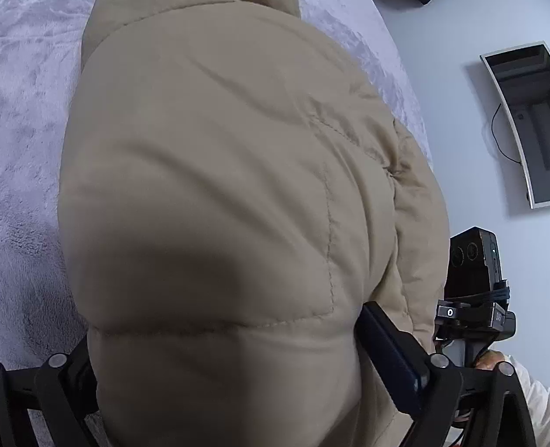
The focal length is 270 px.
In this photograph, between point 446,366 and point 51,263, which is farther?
point 51,263

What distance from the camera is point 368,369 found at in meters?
0.096

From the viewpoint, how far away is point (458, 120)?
2.742 feet

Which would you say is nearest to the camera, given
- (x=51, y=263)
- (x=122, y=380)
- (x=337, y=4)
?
(x=122, y=380)

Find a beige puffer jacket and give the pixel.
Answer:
(211, 190)

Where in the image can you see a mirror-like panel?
(542, 125)

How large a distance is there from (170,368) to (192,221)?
0.126 ft

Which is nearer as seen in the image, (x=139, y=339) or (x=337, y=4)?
(x=139, y=339)

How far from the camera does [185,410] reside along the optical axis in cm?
5.7

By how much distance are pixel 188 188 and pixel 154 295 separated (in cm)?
2.7

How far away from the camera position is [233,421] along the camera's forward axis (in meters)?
0.059

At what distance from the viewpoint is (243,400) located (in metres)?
0.061

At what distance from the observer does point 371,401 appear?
0.301 ft

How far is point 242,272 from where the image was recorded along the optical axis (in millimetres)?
62

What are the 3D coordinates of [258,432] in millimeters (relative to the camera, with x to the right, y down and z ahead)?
(-3, 60, 60)

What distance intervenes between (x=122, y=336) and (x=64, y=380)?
0.032 metres

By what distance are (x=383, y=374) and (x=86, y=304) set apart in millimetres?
102

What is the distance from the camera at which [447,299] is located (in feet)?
0.759

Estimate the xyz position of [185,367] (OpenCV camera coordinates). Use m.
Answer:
(-0.022, 0.037, 0.059)
